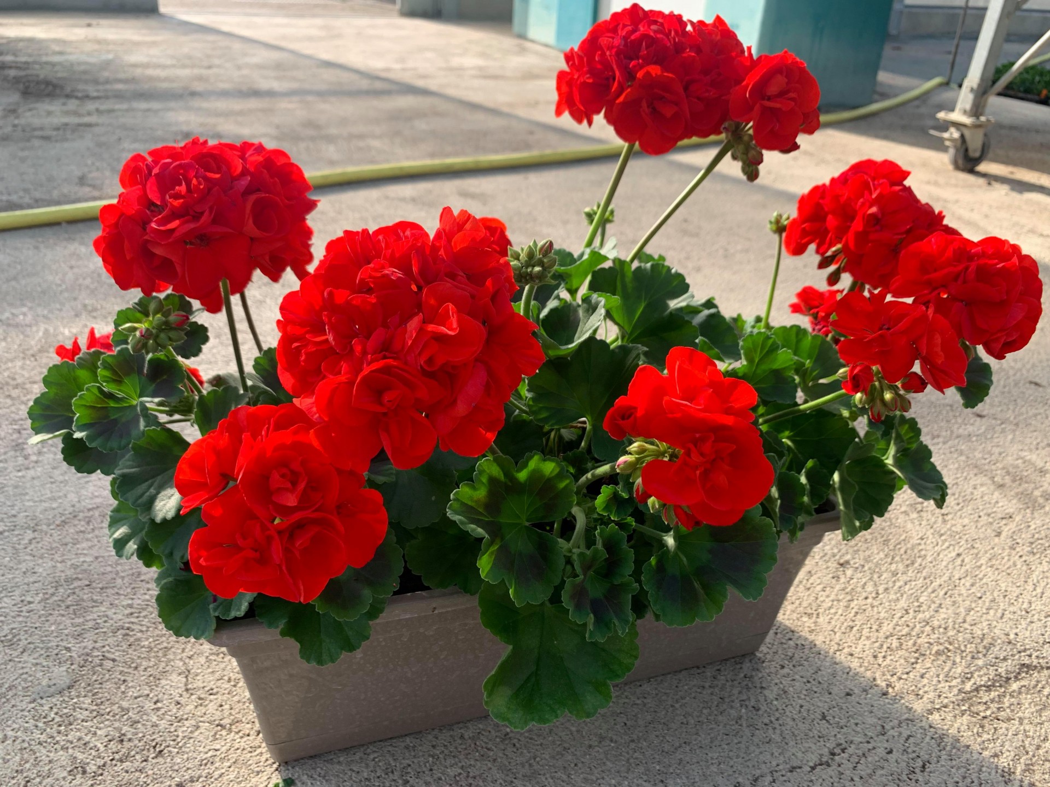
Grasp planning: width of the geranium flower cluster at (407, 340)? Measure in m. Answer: about 0.15 metres
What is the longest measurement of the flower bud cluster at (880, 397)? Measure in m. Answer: about 0.05 metres
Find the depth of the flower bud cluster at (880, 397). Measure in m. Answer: about 0.82 metres
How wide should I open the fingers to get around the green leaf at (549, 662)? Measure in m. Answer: about 0.11 metres
